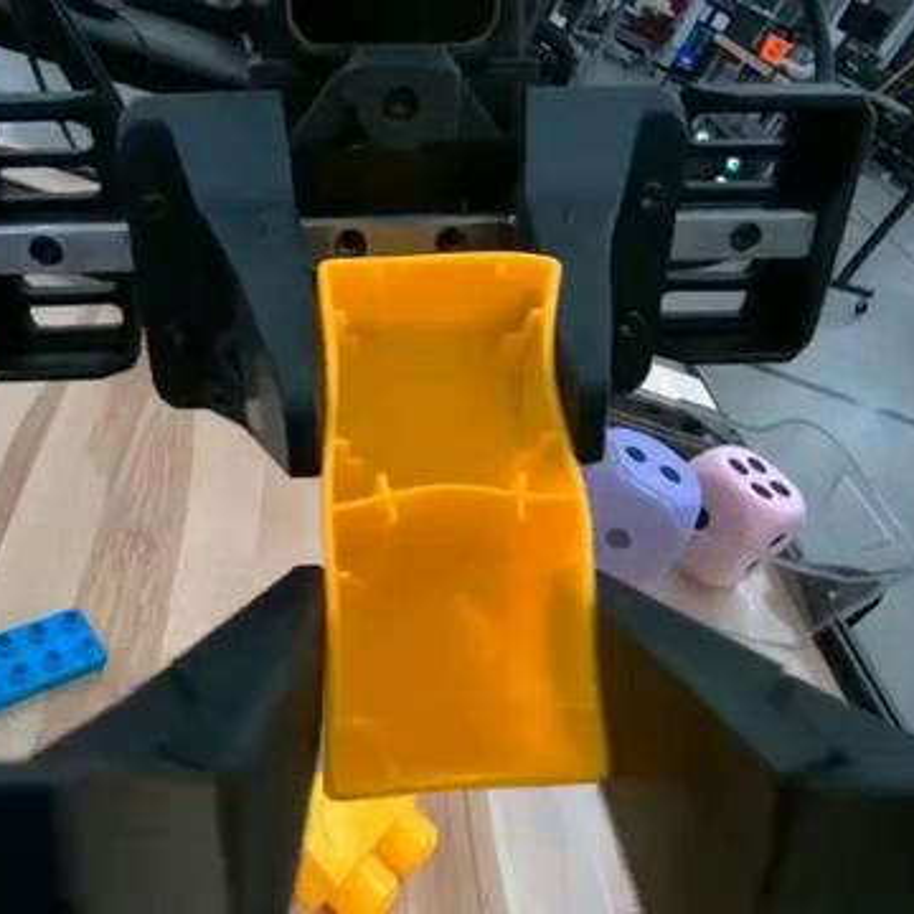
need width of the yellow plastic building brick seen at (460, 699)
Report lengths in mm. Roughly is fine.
About 32 mm
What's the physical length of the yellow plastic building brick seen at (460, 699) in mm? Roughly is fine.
About 65 mm
